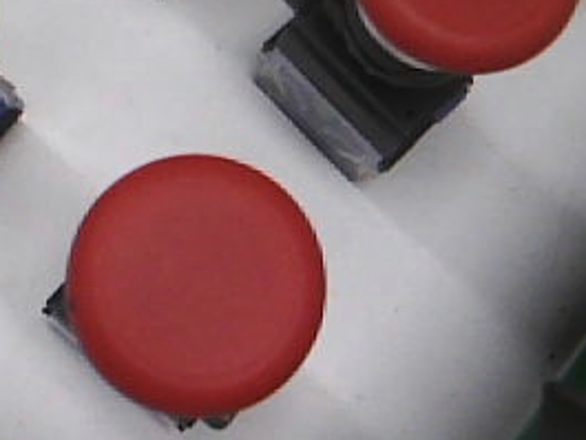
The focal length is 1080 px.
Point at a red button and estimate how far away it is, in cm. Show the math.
Location: (197, 259)
Opposite edges: (195, 155), (195, 416)
Size in pixels = 416 - 155 = 261 px
Physical size ~ 3.8 cm
Distance = focal length * physical size / size in pixels = 1080 * 3.8 / 261 = 15.7 cm
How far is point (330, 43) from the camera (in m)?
0.203
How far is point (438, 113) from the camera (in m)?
0.210
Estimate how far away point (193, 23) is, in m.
0.243
